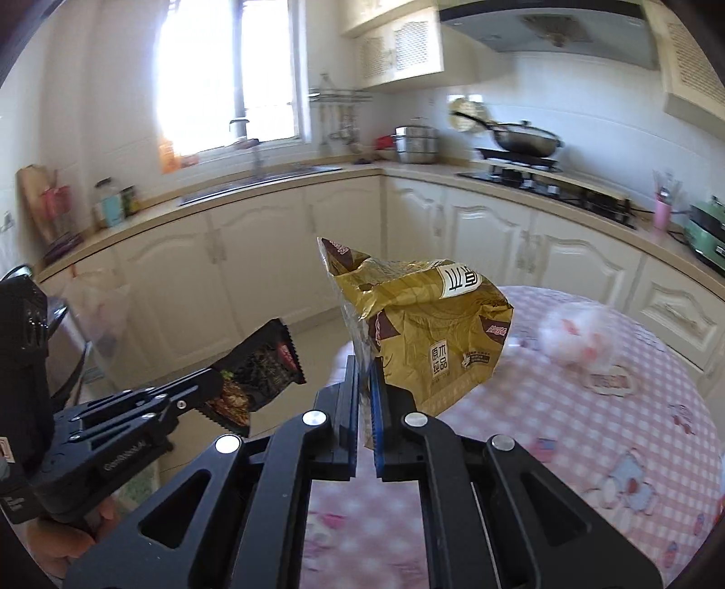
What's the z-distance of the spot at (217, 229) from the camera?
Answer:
1.012 m
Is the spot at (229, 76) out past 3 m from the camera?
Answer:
nope
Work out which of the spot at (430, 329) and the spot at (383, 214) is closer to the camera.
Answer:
the spot at (430, 329)
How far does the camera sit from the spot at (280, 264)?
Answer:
1.252 m
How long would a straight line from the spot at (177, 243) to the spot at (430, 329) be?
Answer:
1.129 m
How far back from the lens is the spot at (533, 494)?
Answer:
0.048 m
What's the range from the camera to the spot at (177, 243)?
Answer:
0.934 m
